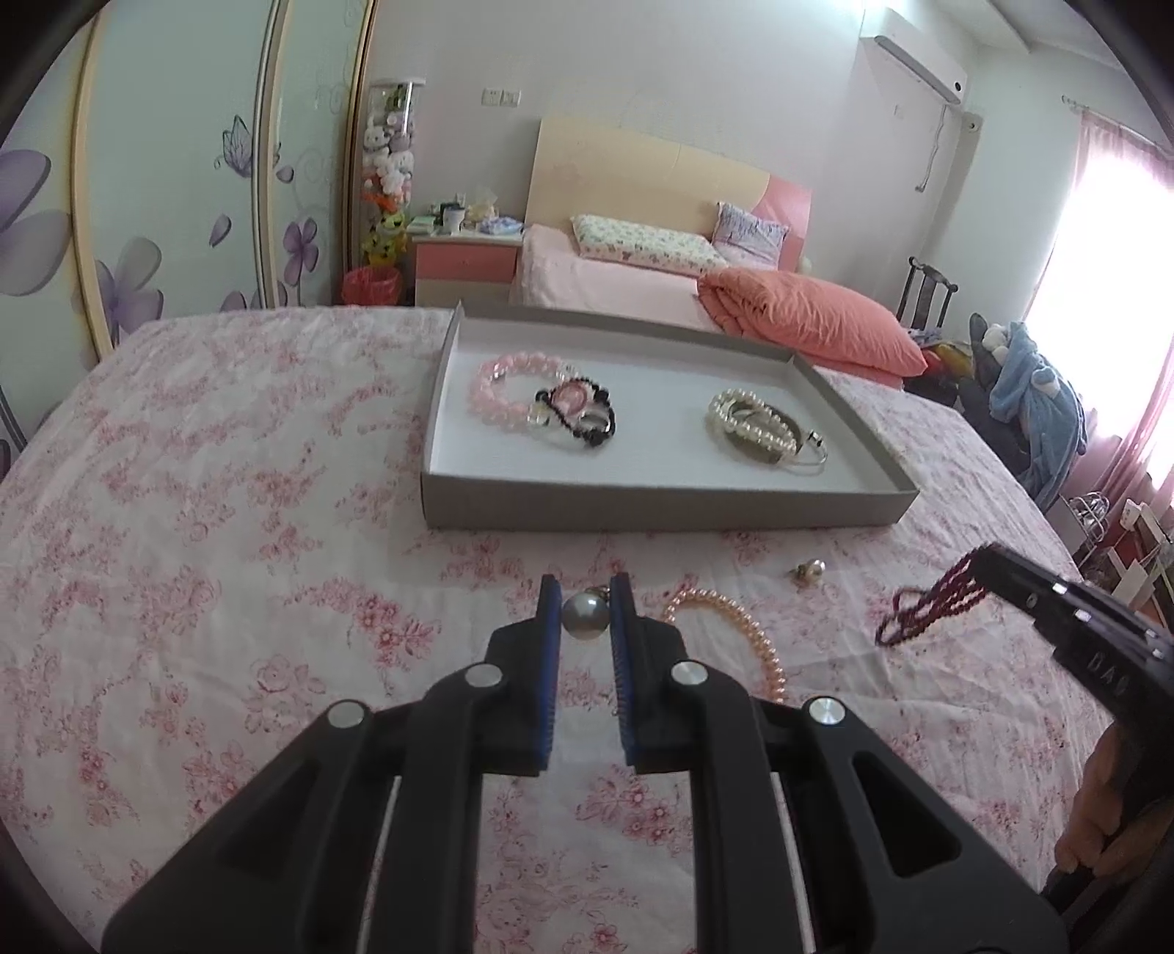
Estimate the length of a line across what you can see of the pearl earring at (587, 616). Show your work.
Actual size ≈ 1.4 cm
Edge pixels: (582, 590), (593, 638)
Size in pixels = √((593 − 582)² + (638 − 590)²) = 49 px
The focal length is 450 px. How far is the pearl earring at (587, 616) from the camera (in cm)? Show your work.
Distance = focal length × actual size ÷ size in pixels = 450 × 1.4 ÷ 49 = 12.9 cm
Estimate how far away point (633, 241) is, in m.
1.66
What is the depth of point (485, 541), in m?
0.21
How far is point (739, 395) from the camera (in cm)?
33.3
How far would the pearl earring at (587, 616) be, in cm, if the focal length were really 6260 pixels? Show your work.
Distance = focal length × actual size ÷ size in pixels = 6260 × 1.4 ÷ 49 = 178.9 cm
